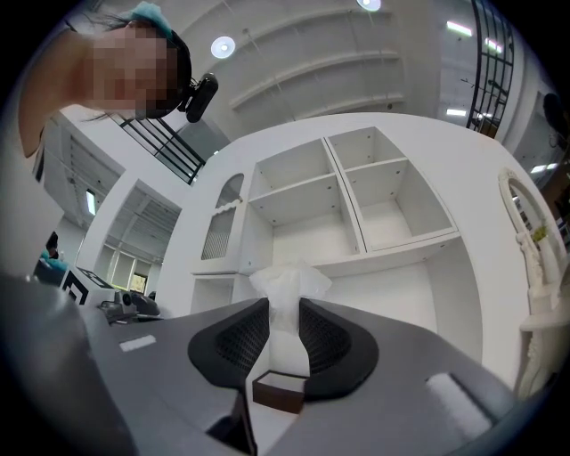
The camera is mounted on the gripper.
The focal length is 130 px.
Input: How far is the pack at (288, 284) from where the picture was taken? Roughly is fine.
Output: ~4 inches.
Input: Point (338, 173) or point (204, 122), which one's closer?
Output: Point (338, 173).
Input: Please determine how far apart the pack at (288, 284) and point (208, 154) are. Roughly is fine.
Output: ~169 inches.
Input: If I'm looking through this camera, how far away is point (208, 154)? Roughly is fine.
Output: ~125 inches.
Input: What's the distance to point (258, 133) from the camera position? Roughly is fine.
Output: ~72 inches.
Input: How far from the camera would you say point (252, 310) is? Roughly is fine.
Output: ~3 inches.
Input: Could you work out the distance between point (252, 310) and point (394, 247)? Roughly is fine.
Output: ~14 inches.
